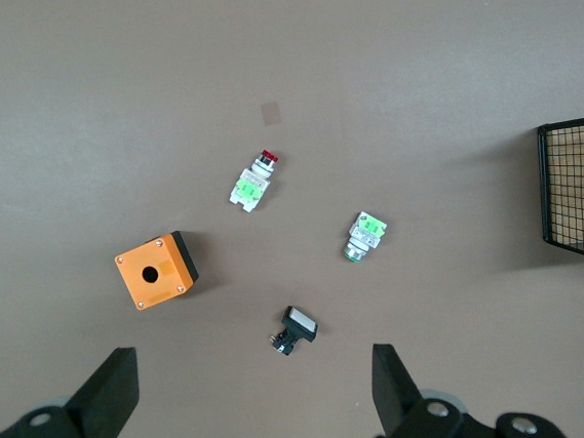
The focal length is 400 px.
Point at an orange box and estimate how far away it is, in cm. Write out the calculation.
Location: (157, 271)
Opposite edges: (126, 284), (190, 256)
Size in the image = sqrt((190 - 126)**2 + (284 - 256)**2) = 70 px
Actual size ~ 8.9 cm
Depth = focal length * actual size / size in the image = 400 * 8.9 / 70 = 50.9 cm
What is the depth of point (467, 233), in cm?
53.9
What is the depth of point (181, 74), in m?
0.539
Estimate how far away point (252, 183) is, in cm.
52.6
